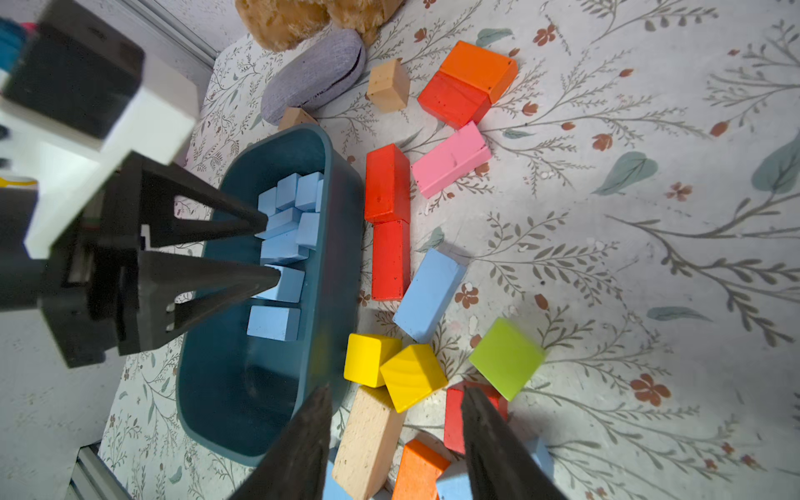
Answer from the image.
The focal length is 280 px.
If a camera's view just spans the grey pouch, would the pink bar at that same distance fit inside it too?
(A) yes (B) no
A
Turning the picture a quarter turn counterclockwise, is the red cube at (451, 434) then above or below the grey pouch?
(A) above (B) below
A
If a scanner bar swept this photo starting at its right side, which would it pass over sooner, the grey pouch or the red cube at (451, 434)?
(A) the grey pouch (B) the red cube
B
Would a sleeve tailored to the grey pouch be too loose on the pink bar?
(A) no (B) yes
B
If the two objects were slid sideways until they lined up along the camera's line of sight, which would be blocked from view, the red cube at (451, 434) or the grey pouch?
(A) the grey pouch (B) the red cube
A
To get the red cube at (451, 434) sharp after focusing on the grey pouch, would the focus have to move farther out?
(A) no (B) yes
A
